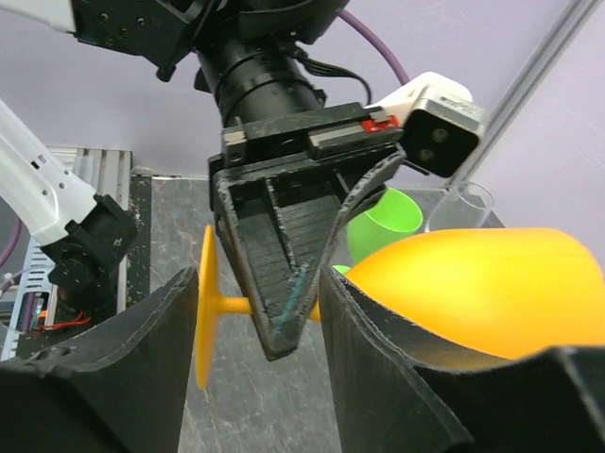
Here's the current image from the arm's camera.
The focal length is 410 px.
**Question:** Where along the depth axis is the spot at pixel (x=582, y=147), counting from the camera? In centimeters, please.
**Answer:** It's roughly 74 cm from the lens.

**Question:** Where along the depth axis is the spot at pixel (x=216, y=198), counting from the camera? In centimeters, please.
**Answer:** It's roughly 20 cm from the lens.

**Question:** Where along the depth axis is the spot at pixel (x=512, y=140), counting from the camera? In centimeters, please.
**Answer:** It's roughly 87 cm from the lens.

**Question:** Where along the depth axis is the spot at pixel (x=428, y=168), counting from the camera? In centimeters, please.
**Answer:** It's roughly 26 cm from the lens.

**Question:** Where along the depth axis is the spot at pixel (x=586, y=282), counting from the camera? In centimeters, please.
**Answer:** It's roughly 17 cm from the lens.

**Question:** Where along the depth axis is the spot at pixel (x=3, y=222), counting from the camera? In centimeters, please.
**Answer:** It's roughly 53 cm from the lens.

